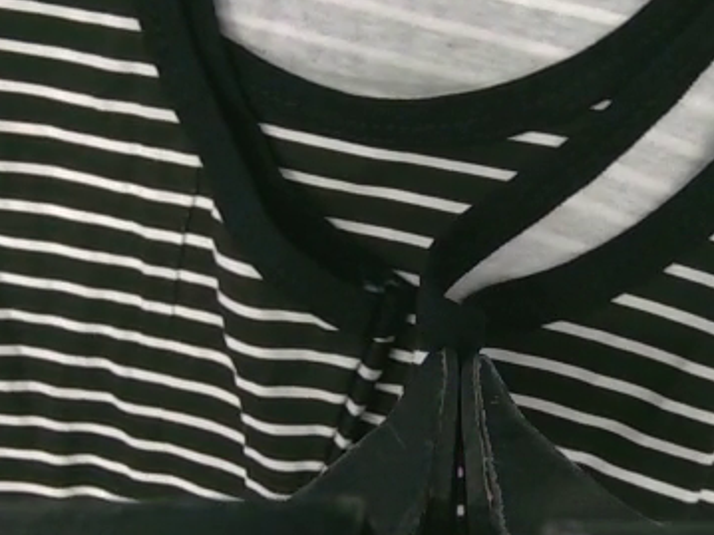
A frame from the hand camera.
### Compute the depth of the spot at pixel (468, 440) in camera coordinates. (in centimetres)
That's 10.1 cm.

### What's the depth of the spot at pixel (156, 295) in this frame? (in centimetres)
I'd estimate 20.6 cm.

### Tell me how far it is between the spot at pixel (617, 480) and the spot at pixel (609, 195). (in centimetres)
They're about 6.9 cm apart.

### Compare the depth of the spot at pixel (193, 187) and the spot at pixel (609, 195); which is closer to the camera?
The spot at pixel (609, 195) is closer to the camera.

